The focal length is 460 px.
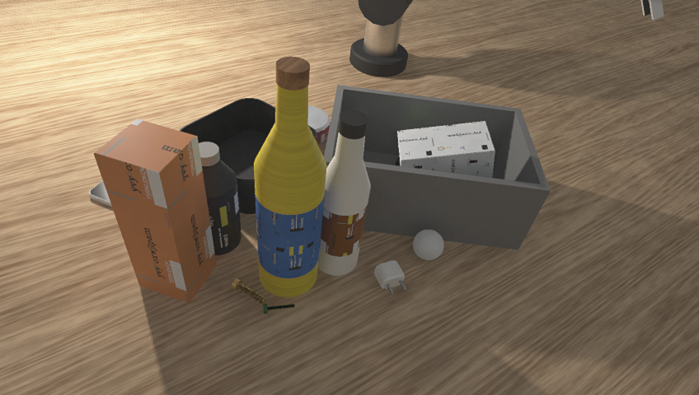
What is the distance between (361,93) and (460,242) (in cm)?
28.1

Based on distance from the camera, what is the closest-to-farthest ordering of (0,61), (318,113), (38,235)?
(38,235) → (318,113) → (0,61)

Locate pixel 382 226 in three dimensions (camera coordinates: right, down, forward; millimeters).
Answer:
(49, 43, 675)

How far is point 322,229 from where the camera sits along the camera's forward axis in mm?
570

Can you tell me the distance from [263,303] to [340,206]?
159mm

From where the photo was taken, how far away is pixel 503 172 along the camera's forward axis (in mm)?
764

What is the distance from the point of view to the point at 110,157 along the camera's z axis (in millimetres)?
430

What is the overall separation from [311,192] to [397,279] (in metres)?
0.20

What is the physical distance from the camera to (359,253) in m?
0.65

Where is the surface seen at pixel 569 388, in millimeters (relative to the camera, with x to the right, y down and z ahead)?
(255, 222, 535)

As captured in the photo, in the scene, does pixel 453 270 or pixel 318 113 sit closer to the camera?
pixel 453 270

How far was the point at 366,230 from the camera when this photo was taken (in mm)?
684

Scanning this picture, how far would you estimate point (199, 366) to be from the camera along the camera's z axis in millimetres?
509

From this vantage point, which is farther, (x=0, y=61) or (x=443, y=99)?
(x=0, y=61)

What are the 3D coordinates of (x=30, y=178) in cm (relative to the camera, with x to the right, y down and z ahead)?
(-47.6, -2.9, 69.1)

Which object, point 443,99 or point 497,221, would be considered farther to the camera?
point 443,99

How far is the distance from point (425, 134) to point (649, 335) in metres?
0.39

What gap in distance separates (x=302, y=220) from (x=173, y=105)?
0.50m

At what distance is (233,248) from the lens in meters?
0.63

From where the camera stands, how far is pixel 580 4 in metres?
1.52

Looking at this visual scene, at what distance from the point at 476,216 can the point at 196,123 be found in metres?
0.45

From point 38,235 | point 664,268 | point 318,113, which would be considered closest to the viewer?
point 38,235

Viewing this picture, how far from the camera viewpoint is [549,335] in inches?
23.04
